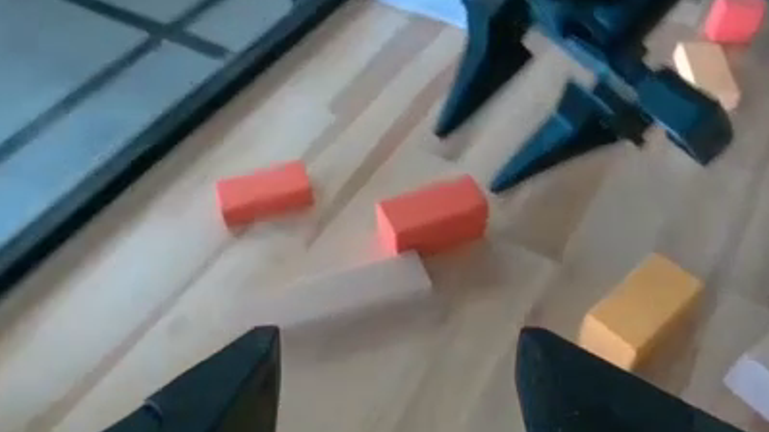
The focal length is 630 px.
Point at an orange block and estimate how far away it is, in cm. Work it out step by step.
Location: (430, 218)
Opposite edges: (423, 188), (443, 248)
Apparent size = √((443 − 423)² + (248 − 188)²) = 63 px
Actual size ≈ 3.8 cm
Depth = focal length × actual size ÷ apparent size = 630 × 3.8 ÷ 63 = 38.0 cm
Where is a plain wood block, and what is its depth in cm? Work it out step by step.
Location: (700, 60)
Opposite edges: (679, 46), (738, 89)
Apparent size = √((738 − 679)² + (89 − 46)²) = 73 px
Actual size ≈ 5.6 cm
Depth = focal length × actual size ÷ apparent size = 630 × 5.6 ÷ 73 = 48.3 cm
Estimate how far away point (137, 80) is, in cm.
198.5
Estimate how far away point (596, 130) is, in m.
0.327
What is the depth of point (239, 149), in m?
0.457
